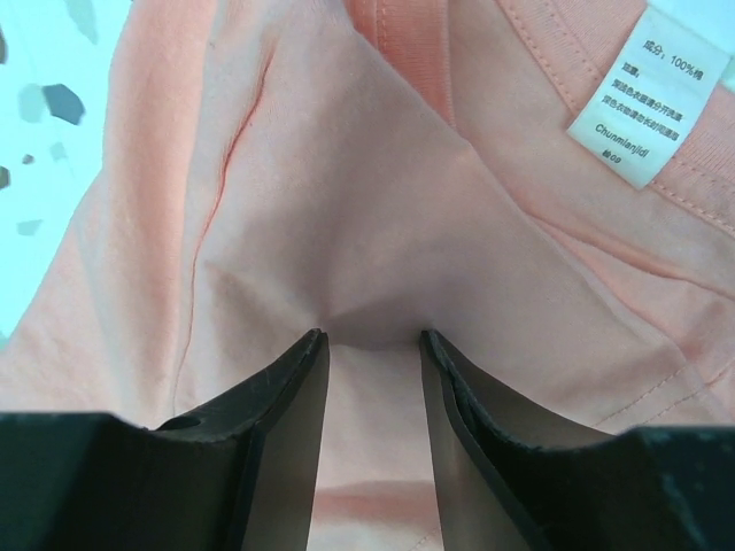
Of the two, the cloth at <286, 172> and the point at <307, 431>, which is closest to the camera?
The point at <307, 431>
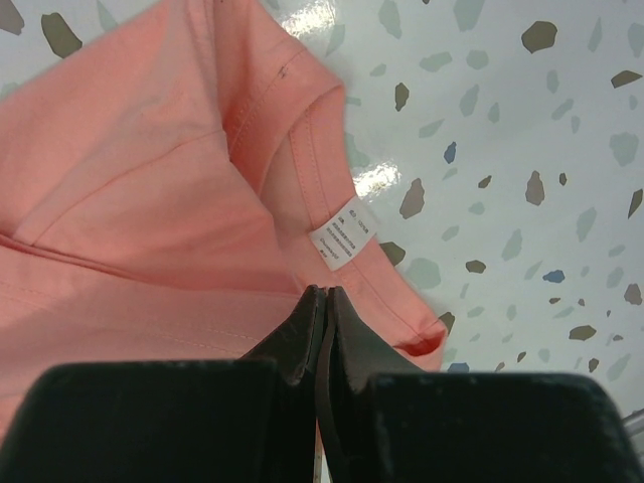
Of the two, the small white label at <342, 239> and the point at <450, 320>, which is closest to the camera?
The small white label at <342, 239>
